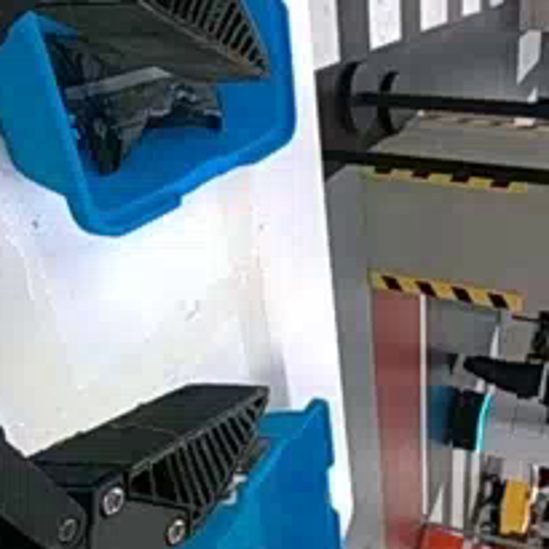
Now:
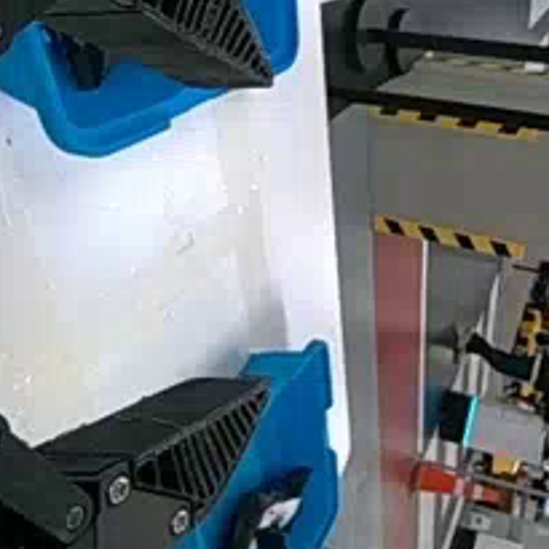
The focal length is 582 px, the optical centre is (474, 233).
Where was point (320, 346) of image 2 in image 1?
[320, 405]
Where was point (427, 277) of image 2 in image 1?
[425, 330]
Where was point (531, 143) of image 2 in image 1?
[522, 196]
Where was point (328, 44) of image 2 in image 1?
[322, 109]
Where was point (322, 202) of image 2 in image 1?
[320, 264]
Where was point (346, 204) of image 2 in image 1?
[343, 262]
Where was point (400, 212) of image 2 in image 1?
[397, 268]
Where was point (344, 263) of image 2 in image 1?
[342, 321]
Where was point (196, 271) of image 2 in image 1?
[201, 336]
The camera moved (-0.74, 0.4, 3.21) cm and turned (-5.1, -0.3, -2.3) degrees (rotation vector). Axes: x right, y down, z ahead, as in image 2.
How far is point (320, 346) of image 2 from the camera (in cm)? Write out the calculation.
Match in image 1: (320, 405)
Lens distortion: small
Corrected for the turn = (320, 405) rotated by (5.1, 0.3, 2.3) degrees = (321, 344)
Parallax in y = 344 − 346 = -2 px, too small to triangulate
Depth ≈ 64.2 cm
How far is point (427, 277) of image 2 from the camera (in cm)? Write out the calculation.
Match in image 1: (425, 330)
Lens distortion: small
Corrected for the turn = (425, 330) rotated by (5.1, 0.3, 2.3) degrees = (426, 275)
Parallax in y = 275 − 277 = -2 px, too small to triangulate
Depth ≈ 425.3 cm
